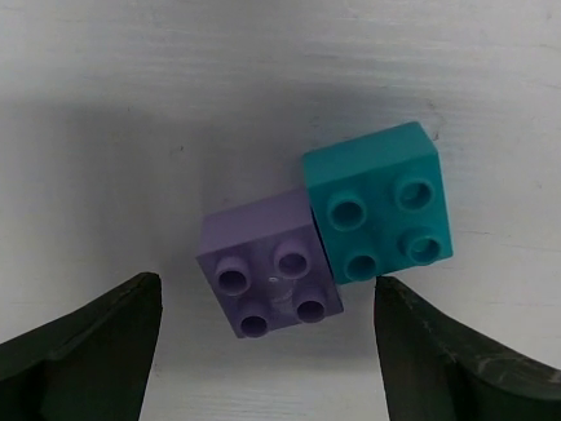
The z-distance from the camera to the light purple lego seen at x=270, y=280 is 13 cm.
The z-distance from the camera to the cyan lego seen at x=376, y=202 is 12 cm.
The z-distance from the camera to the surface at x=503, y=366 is 8 cm.
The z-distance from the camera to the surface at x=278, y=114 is 13 cm.
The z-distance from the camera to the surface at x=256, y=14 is 12 cm.
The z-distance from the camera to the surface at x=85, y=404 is 9 cm.
